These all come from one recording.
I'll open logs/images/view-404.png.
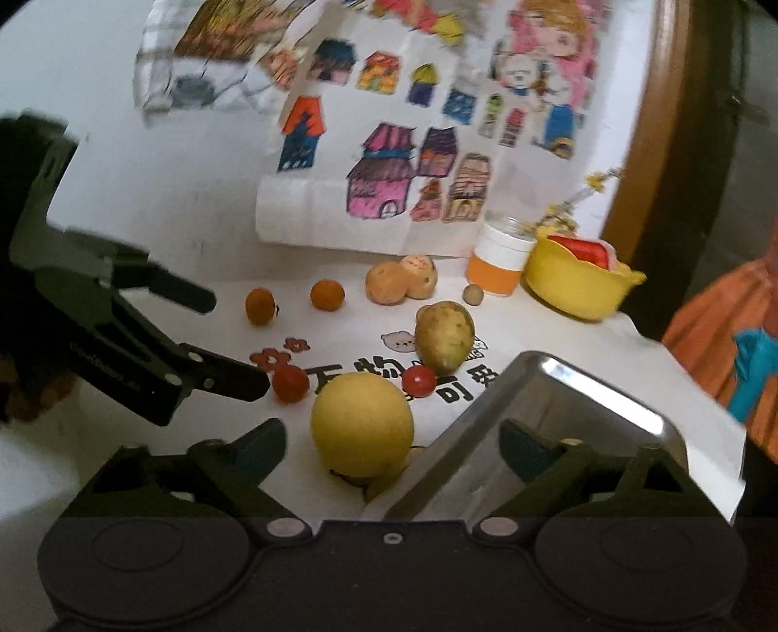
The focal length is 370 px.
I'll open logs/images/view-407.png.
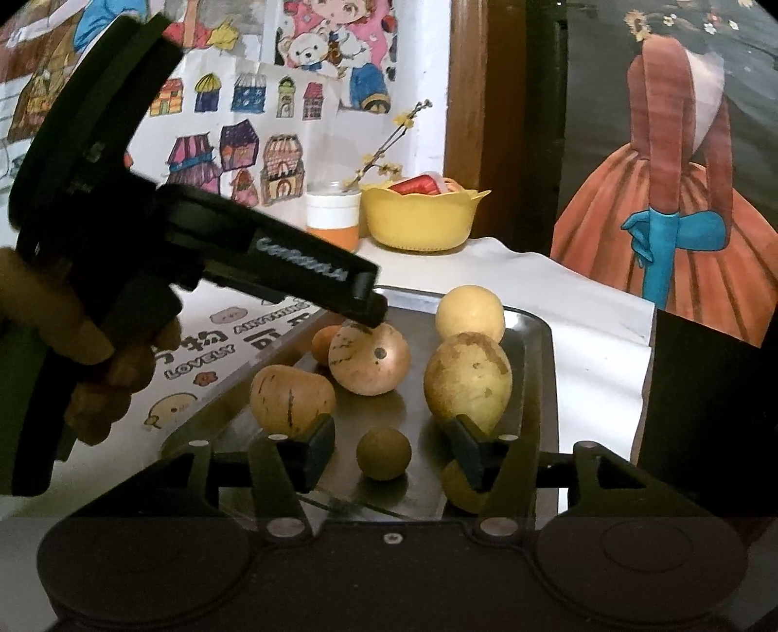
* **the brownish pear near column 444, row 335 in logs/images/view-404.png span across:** 51 mm
